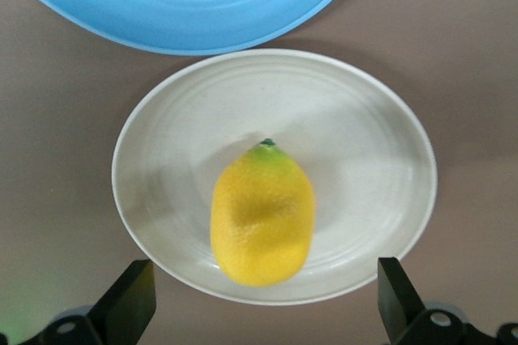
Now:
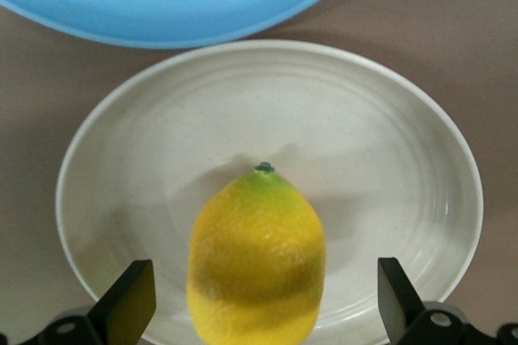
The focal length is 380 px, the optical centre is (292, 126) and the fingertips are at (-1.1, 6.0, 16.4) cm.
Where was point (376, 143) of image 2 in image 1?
[355, 124]
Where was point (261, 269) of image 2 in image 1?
[265, 215]
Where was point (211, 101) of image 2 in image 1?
[227, 92]
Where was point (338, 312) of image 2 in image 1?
[327, 261]
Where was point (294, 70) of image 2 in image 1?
[290, 68]
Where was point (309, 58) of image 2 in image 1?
[302, 61]
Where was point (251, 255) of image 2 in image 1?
[257, 205]
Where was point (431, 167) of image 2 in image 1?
[398, 143]
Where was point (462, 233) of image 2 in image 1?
[422, 194]
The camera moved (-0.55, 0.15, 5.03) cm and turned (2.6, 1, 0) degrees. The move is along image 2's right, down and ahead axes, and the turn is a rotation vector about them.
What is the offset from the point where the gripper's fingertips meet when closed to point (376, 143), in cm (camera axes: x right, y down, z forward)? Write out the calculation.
In image 1: (355, 124)
Lens distortion: small
Corrected for the turn = (355, 124) rotated by (-2.6, -1, 0) degrees = (348, 141)
Parallax in x = 348 - 376 = -28 px
Pixels from centre = 348 - 292 = 56 px
Depth = (focal length × move right - pixels from centre × move ahead) / parallax = (380 × (-0.55) - 56 × 5.03) / (-28) = (-209 - 281.68) / (-28) = -490.68 / (-28) = 17.5 cm
Right of the camera = (x - centre x) × depth / focal length = (376 - 292) × 17.5 / 380 = 3.9 cm
Down from the camera = (y - centre y) × depth / focal length = (143 - 126) × 17.5 / 380 = 0.8 cm
Offset = (right, down, depth) - fingertips = (3.9, 0.8, 17.5) - (-1.1, 6.0, 16.4) = (5.0, -5.2, 1.1) cm
If I closed now, would that point be between the fingertips? no
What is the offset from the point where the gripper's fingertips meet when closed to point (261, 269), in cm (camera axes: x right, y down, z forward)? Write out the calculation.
In image 1: (265, 215)
Lens distortion: small
Corrected for the turn = (265, 215) rotated by (-2.6, -1, 0) degrees = (258, 234)
Parallax in y = 234 - 269 = -35 px
Pixels from centre = 234 - 126 = 108 px
Depth = (focal length × move down - pixels from centre × move ahead) / parallax = (380 × 0.15 - 108 × 5.03) / (-35) = (57 - 543.24) / (-35) = -486.24 / (-35) = 13.9 cm
Right of the camera = (x - centre x) × depth / focal length = (261 - 292) × 13.9 / 380 = -1.1 cm
Down from the camera = (y - centre y) × depth / focal length = (269 - 126) × 13.9 / 380 = 5.2 cm
Offset = (right, down, depth) - fingertips = (-1.1, 5.2, 13.9) - (-1.1, 6.0, 16.4) = (0.0, -0.8, -2.5) cm
If I closed now, would that point be between the fingertips? maybe
